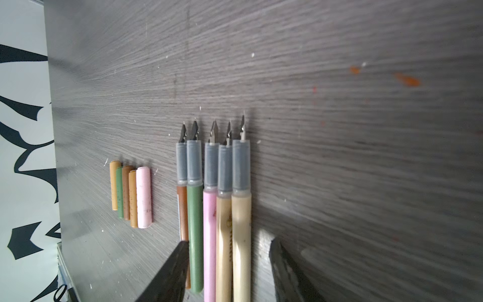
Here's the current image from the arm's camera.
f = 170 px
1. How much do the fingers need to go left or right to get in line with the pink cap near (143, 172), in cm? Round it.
For the pink cap near (143, 172): 8 centimetres to the left.
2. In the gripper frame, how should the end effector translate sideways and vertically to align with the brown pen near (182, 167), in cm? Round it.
To line the gripper up with the brown pen near (182, 167) in its own frame, it should move 4 centimetres to the left and 2 centimetres up.
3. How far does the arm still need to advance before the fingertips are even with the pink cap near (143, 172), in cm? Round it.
8 centimetres.
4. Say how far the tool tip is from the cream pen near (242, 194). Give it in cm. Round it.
Looks like 3 centimetres.
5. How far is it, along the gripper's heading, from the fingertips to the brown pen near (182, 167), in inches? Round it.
It's 2 inches.
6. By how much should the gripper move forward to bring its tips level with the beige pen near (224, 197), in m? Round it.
About 0.02 metres, forward only.
